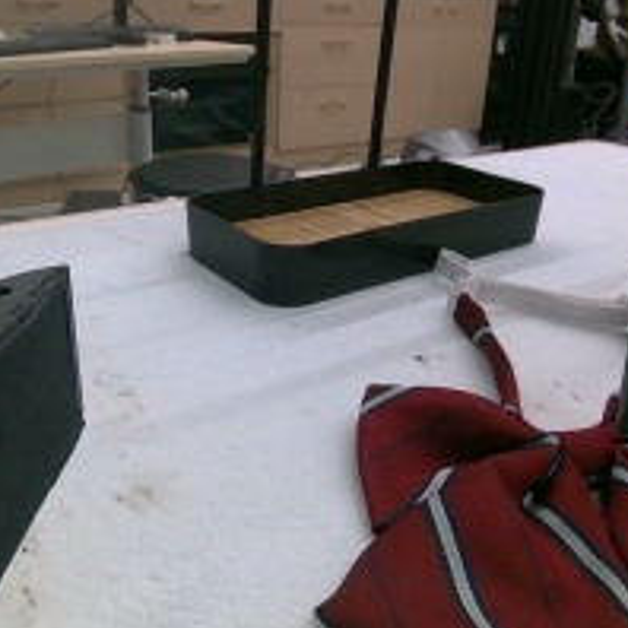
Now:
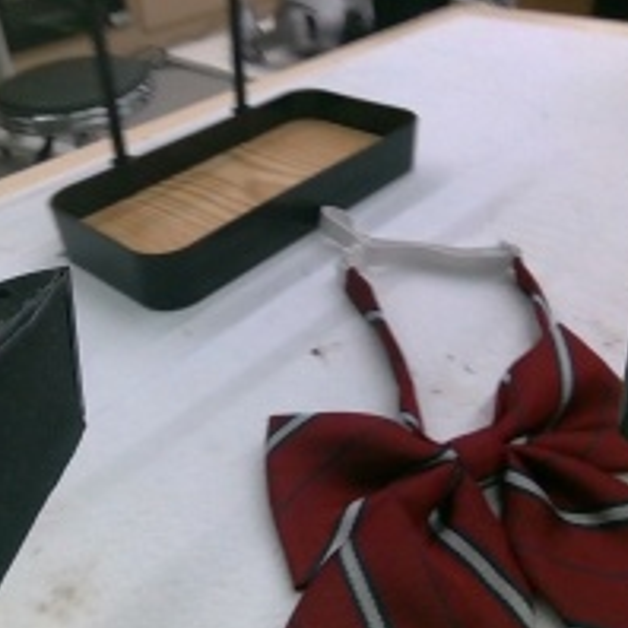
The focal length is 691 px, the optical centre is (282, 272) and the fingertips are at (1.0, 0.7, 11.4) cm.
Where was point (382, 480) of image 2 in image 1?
[478, 455]
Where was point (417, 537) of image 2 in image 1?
[510, 504]
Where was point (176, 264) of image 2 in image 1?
[293, 271]
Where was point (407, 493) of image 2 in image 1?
[503, 463]
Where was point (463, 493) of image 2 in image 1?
[563, 477]
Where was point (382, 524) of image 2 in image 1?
[474, 487]
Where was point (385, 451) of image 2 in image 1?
[483, 426]
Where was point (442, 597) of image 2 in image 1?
[533, 562]
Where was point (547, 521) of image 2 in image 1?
out of view
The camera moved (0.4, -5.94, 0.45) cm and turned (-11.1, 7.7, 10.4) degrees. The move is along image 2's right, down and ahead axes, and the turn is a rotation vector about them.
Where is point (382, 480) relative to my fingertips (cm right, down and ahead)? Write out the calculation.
In image 1: (478, 455)
Lens distortion: small
Without the rotation = (478, 455) rotated by (11.1, -7.7, -10.4) degrees = (393, 287)
Shift in y = 287 − 480 = -193 px
Pixels from centre = 287 − 272 = 15 px
Depth = (focal length × move down − pixels from centre × move ahead) ÷ shift = (691 × (-5.94) − 15 × 0.45) ÷ (-193) = (-4104.54 − 6.75) ÷ (-193) = -4111.29 ÷ (-193) = 21.3 cm
Right of the camera = (x − centre x) × depth ÷ focal length = (382 − 282) × 21.3 ÷ 691 = 3.1 cm
Down from the camera = (y − centre y) × depth ÷ focal length = (480 − 272) × 21.3 ÷ 691 = 6.4 cm
Offset = (right, down, depth) − fingertips = (3.1, 6.4, 21.3) − (1.0, 0.7, 11.4) = (2.1, 5.7, 9.9) cm
Between the fingers? no
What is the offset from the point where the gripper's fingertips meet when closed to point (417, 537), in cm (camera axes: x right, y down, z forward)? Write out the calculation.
In image 1: (510, 504)
Lens distortion: small
Without the rotation = (510, 504) rotated by (11.1, -7.7, -10.4) degrees = (428, 325)
Shift in y = 325 − 537 = -212 px
Pixels from centre = 325 − 272 = 53 px
Depth = (focal length × move down − pixels from centre × move ahead) ÷ shift = (691 × (-5.94) − 53 × 0.45) ÷ (-212) = (-4104.54 − 23.85) ÷ (-212) = -4128.39 ÷ (-212) = 19.5 cm
Right of the camera = (x − centre x) × depth ÷ focal length = (417 − 282) × 19.5 ÷ 691 = 3.8 cm
Down from the camera = (y − centre y) × depth ÷ focal length = (537 − 272) × 19.5 ÷ 691 = 7.5 cm
Offset = (right, down, depth) − fingertips = (3.8, 7.5, 19.5) − (1.0, 0.7, 11.4) = (2.8, 6.8, 8.1) cm
Between the fingers? no
